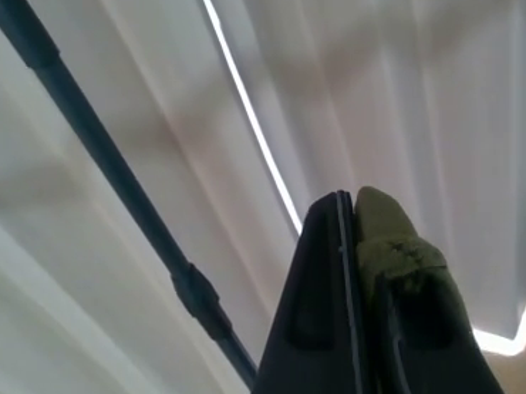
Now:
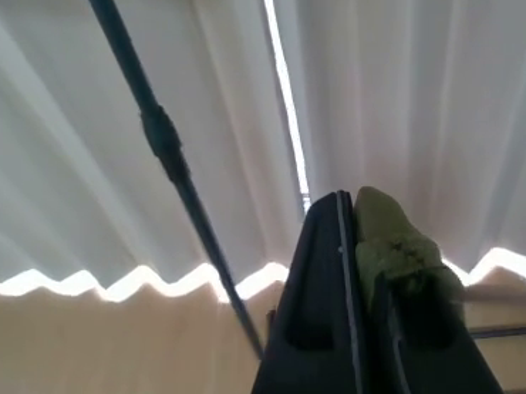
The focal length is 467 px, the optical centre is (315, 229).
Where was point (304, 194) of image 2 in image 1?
hidden
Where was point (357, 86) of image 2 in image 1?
[358, 187]
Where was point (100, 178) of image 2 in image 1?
[114, 352]
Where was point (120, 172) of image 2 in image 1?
[134, 340]
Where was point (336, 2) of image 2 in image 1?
[322, 116]
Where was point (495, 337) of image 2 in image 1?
out of view
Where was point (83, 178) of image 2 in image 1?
[95, 357]
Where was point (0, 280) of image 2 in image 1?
out of view
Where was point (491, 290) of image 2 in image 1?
out of view
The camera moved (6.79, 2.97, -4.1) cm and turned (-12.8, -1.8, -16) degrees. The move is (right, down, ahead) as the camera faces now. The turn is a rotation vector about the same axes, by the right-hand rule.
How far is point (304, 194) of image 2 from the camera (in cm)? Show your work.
Match in image 1: hidden, so can't triangulate
Depth ≈ 103.9 cm
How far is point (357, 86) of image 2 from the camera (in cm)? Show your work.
Match in image 1: (358, 187)
Lens distortion: small
Corrected for the turn = (358, 187) rotated by (12.8, 1.8, 16) degrees = (400, 95)
Disparity in x = 400 - 357 = 43 px
Pixels from centre = 400 - 315 = 85 px
Depth = (focal length × move right - pixels from centre × move ahead) / disparity = (467 × 6.79 - 85 × (-4.1)) / 43 = (3170.93 - (-348.5)) / 43 = 3519.43 / 43 = 81.8 cm
